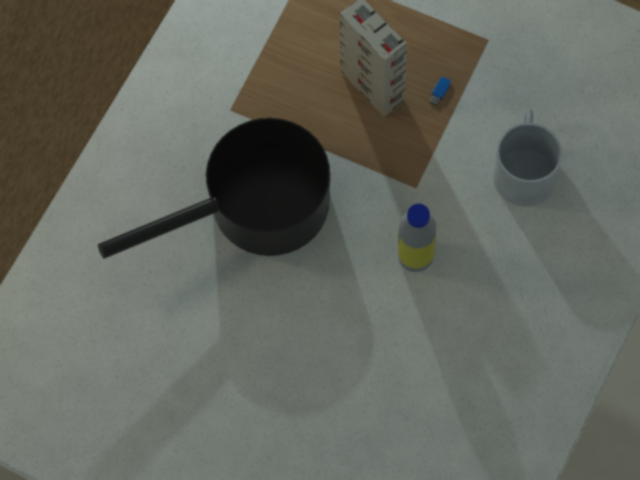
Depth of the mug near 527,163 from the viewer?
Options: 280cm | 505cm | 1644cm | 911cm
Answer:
280cm
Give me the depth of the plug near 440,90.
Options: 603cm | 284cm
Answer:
284cm
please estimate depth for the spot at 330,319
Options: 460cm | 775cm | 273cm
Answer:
273cm
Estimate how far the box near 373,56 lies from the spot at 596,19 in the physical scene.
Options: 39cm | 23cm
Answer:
39cm
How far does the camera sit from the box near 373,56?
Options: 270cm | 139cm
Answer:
270cm
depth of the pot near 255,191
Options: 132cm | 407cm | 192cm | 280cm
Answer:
280cm
